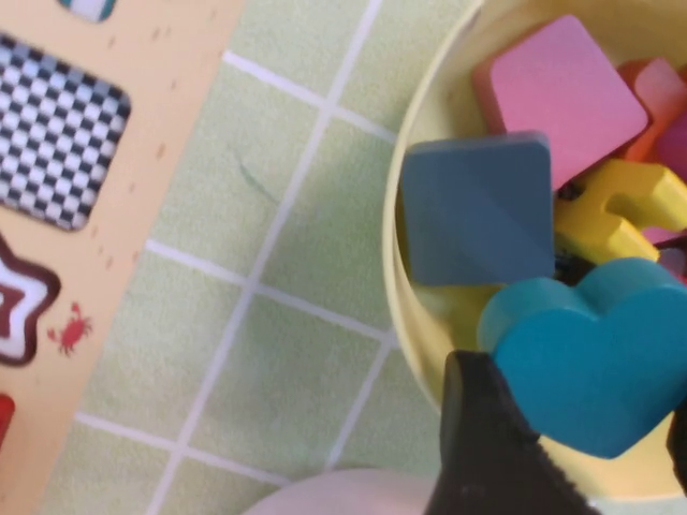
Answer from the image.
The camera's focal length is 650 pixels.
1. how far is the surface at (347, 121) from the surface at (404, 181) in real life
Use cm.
3.2 centimetres
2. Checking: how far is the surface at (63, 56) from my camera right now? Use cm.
Maybe 15.1 centimetres.
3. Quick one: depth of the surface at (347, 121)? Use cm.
Around 16.4 centimetres.
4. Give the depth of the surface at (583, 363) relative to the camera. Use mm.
Around 110 millimetres.
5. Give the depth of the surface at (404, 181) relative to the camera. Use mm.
I'd estimate 141 millimetres.
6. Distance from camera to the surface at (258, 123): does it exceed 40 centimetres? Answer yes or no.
No.
